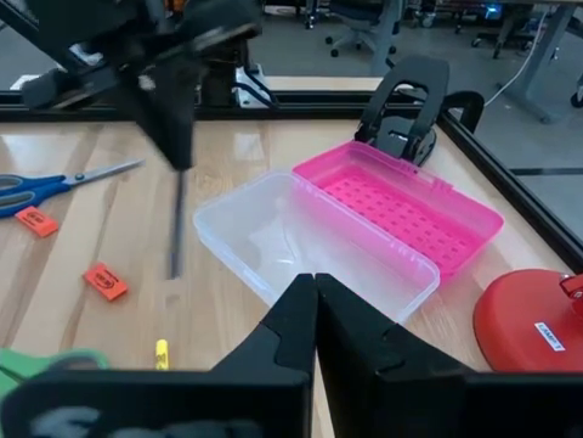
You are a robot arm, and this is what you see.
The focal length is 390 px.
If the aim is to nudge the yellow marker at 163,354 so it ends up nearer the green-handled scissors at 6,366, should the gripper contact the yellow marker at 163,354 on its right or left side from the camera's perspective? Answer in JSON. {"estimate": "right"}
If a finger tracing straight across the picture must touch the yellow marker at 163,354 before the green-handled scissors at 6,366, does it start from the left or right? Answer in JSON. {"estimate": "right"}
